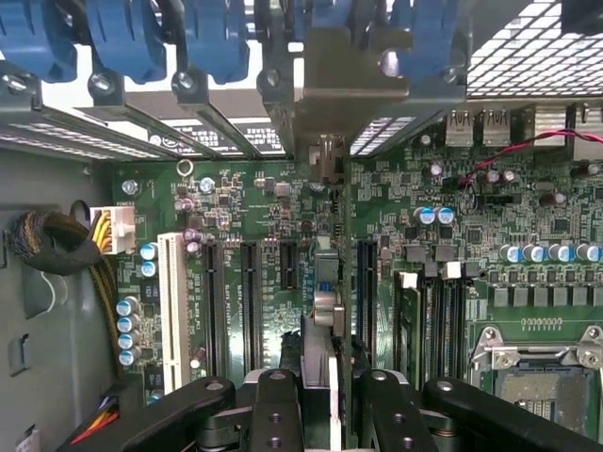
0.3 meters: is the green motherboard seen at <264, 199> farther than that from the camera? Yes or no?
no
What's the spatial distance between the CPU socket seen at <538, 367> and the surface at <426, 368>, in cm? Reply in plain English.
The surface at <426, 368> lies at a distance from the CPU socket seen at <538, 367> of about 6.0 centimeters.
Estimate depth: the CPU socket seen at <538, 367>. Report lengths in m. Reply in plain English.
Relative to the camera, the CPU socket seen at <538, 367> sits at a depth of 0.198 meters.
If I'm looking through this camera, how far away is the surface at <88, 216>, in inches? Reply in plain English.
In this image, the depth of the surface at <88, 216> is roughly 7.5 inches.
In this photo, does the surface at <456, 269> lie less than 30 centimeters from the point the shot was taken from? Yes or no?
yes
